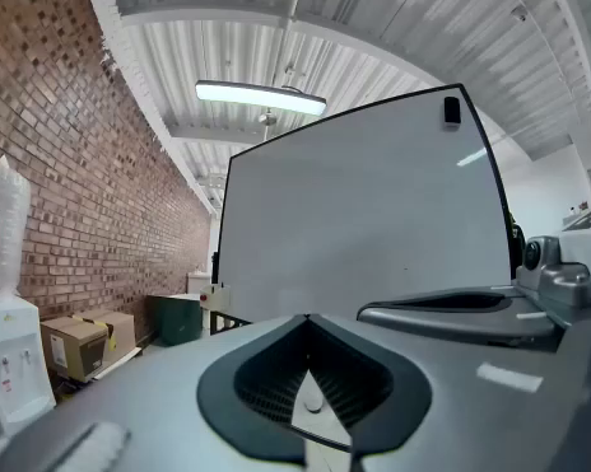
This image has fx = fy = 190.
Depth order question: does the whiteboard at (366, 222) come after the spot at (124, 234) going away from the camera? No.
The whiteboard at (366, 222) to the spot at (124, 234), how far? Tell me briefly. Straight line: 212.8 cm.
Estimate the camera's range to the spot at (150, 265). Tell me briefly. Approximately 209.6 cm.
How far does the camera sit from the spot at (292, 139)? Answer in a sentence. It's about 85.3 cm away.
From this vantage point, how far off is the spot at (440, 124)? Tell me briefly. Close to 50.1 cm.
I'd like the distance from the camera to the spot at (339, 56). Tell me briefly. Close to 138.2 cm.
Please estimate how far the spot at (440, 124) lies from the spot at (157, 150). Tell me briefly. Best guess: 271.1 cm.
